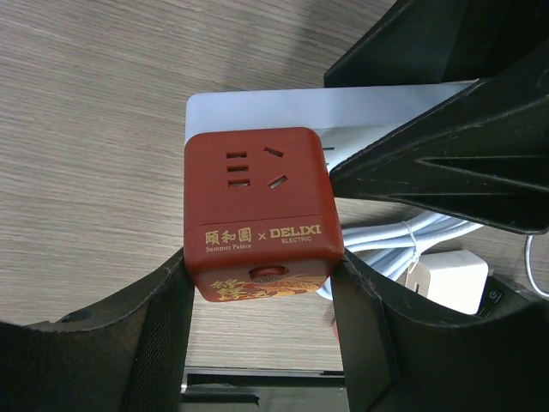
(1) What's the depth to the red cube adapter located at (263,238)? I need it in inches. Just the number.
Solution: 4.5
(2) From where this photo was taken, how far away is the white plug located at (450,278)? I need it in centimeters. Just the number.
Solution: 27.5
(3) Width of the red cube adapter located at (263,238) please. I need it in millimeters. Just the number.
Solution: 55
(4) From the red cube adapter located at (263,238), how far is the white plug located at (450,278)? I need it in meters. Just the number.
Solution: 0.224
